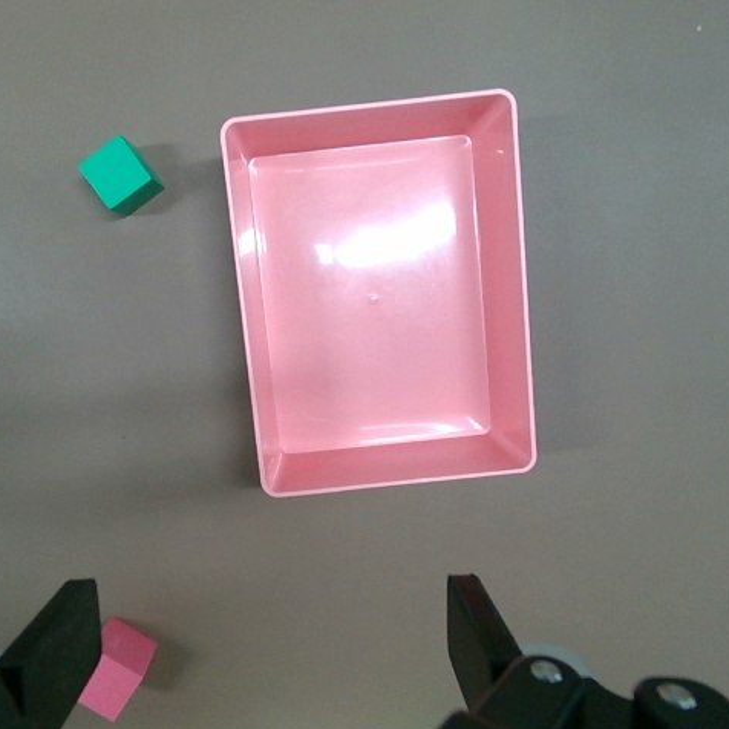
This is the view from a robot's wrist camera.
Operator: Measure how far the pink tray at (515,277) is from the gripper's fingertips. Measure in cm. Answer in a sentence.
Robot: The pink tray at (515,277) lies roughly 41.1 cm from the fingertips.
